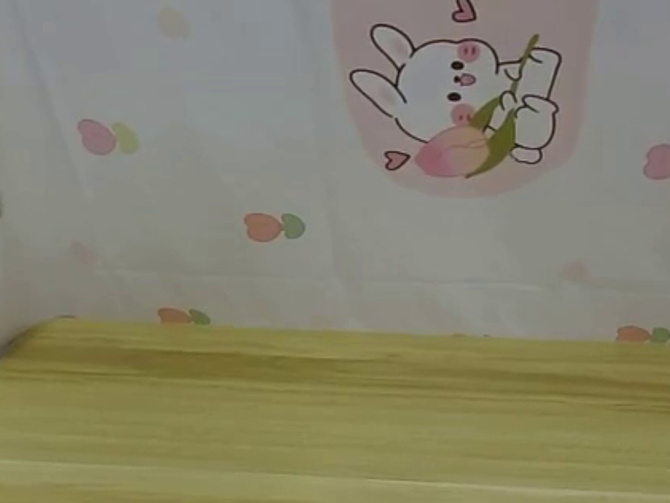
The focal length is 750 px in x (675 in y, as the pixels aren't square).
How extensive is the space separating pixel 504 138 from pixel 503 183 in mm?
41

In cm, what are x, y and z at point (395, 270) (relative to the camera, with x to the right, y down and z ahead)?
(5.4, 1.9, 65.3)

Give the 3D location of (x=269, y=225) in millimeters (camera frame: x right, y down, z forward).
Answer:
(-52, -23, 636)

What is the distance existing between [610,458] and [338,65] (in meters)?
0.384

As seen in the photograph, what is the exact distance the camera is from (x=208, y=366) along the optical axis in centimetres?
68.0

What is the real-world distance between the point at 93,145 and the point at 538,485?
44.6cm

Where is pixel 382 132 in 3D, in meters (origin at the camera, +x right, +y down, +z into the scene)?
(0.037, -0.097, 0.557)

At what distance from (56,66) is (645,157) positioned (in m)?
0.429

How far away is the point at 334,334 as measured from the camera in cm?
71.1

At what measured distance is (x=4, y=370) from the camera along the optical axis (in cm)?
69.1

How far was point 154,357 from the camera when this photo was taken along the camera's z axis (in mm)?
695

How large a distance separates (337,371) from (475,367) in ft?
0.404

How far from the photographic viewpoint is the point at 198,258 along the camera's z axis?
676 mm

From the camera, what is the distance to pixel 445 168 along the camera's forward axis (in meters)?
0.570

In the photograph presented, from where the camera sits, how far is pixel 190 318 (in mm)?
726

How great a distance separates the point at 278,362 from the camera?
26.75 inches

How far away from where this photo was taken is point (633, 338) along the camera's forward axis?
0.659m
